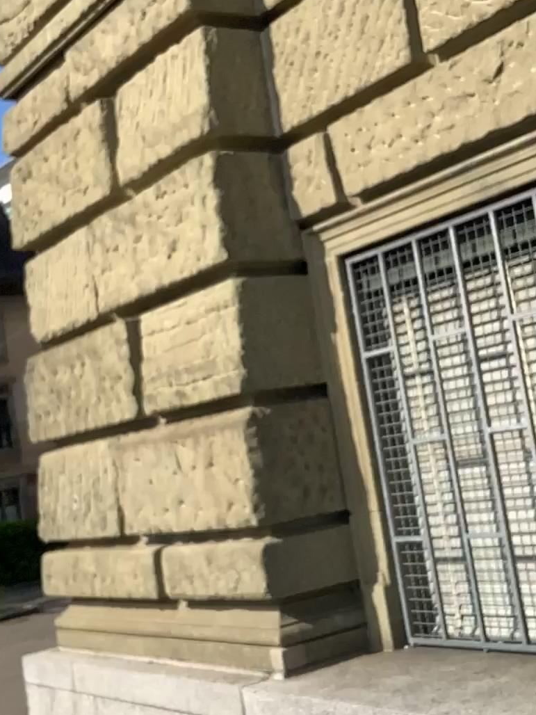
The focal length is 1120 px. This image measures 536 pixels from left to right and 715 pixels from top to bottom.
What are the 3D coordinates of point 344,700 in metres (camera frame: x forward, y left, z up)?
(3.66, -0.25, -1.11)

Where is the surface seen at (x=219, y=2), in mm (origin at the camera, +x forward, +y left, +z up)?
(4415, 193, 1405)

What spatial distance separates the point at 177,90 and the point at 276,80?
42 cm

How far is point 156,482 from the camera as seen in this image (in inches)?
185

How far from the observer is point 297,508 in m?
4.29

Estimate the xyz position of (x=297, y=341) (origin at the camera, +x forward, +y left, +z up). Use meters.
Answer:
(4.36, -0.11, 0.06)

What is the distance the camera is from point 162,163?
4.60 metres

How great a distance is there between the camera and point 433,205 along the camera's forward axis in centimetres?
384

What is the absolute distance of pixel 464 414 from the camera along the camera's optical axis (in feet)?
13.4

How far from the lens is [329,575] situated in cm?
433

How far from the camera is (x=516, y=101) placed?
344 centimetres

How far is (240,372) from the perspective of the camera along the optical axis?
14.2ft

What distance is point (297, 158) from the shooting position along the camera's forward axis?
4347mm
